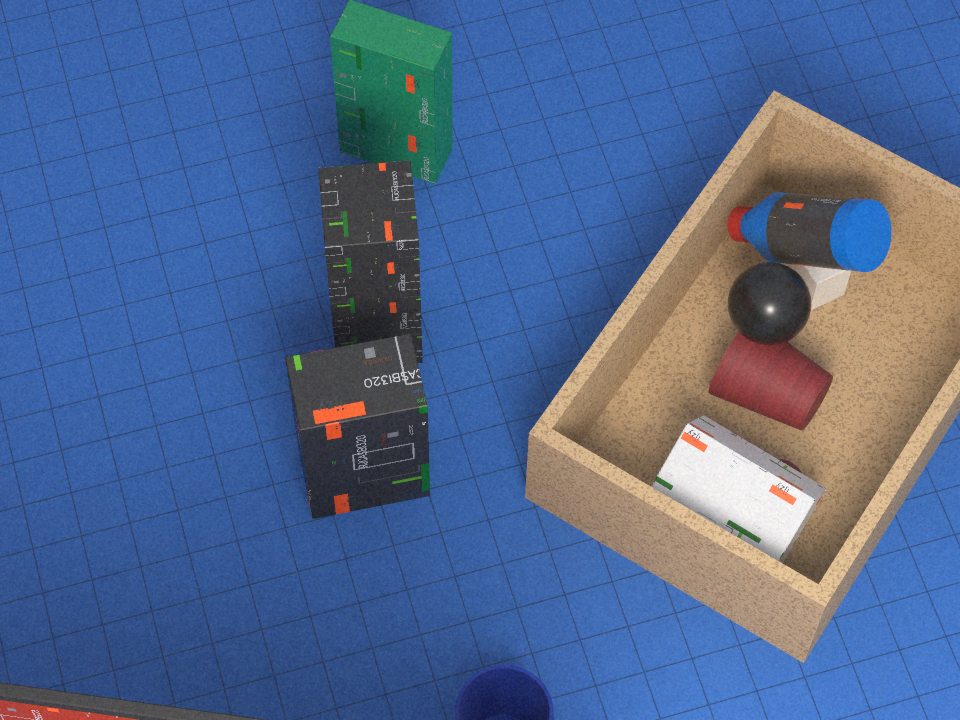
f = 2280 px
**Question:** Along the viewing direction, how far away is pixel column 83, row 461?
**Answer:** 187 centimetres

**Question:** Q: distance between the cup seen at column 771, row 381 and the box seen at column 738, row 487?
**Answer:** 12 centimetres

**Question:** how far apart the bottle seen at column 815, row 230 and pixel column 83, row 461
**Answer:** 62 centimetres

